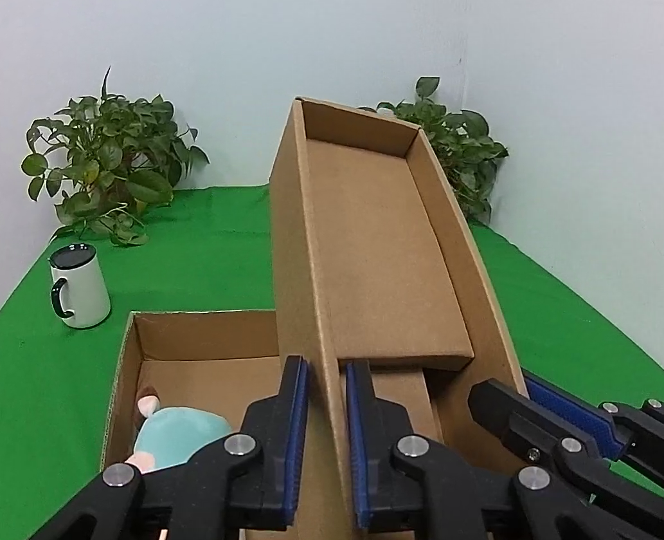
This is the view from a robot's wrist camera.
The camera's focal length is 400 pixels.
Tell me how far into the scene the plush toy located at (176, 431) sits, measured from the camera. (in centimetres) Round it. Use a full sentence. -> Measured from the camera, the plush toy located at (176, 431) is 27 centimetres away.
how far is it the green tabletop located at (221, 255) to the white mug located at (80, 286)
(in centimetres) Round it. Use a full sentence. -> The estimated distance from the white mug located at (80, 286) to the green tabletop located at (221, 255) is 32 centimetres.
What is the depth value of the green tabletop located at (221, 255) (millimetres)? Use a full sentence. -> Seen from the camera, the green tabletop located at (221, 255) lies at a depth of 765 millimetres.
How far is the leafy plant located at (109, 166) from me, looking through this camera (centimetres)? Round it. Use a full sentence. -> Seen from the camera, the leafy plant located at (109, 166) lies at a depth of 80 centimetres.
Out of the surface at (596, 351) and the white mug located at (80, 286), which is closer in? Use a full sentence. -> Looking at the surface at (596, 351) and the white mug located at (80, 286), the camera sits closer to the white mug located at (80, 286).
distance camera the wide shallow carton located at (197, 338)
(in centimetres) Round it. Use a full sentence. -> Seen from the camera, the wide shallow carton located at (197, 338) lies at a depth of 46 centimetres.
